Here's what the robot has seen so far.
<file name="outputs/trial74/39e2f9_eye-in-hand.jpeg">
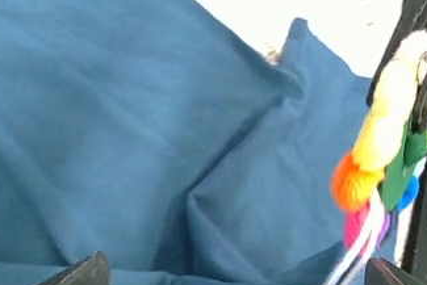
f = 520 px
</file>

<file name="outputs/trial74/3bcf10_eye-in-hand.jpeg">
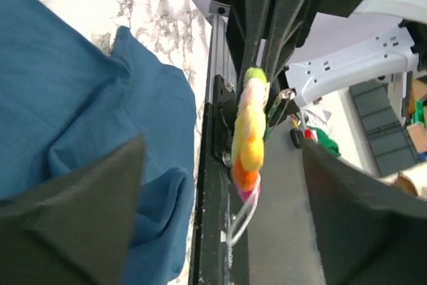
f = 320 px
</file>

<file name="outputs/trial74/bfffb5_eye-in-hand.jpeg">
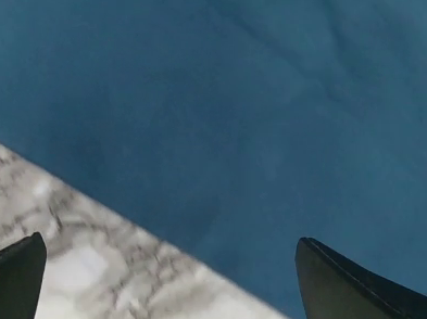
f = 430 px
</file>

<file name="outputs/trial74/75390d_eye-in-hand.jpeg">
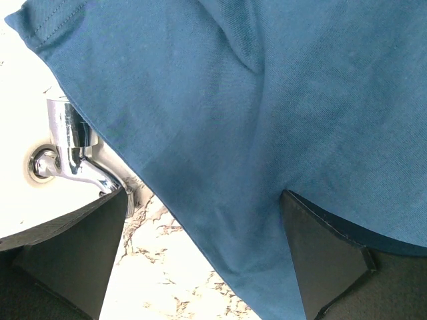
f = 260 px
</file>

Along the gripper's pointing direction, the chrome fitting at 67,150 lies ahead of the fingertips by 0.030 metres.
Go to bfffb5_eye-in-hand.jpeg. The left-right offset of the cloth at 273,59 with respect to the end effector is 0.042 metres to the right.
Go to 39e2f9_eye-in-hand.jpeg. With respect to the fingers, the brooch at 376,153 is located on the right.
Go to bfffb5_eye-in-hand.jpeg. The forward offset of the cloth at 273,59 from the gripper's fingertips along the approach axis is 0.075 metres.
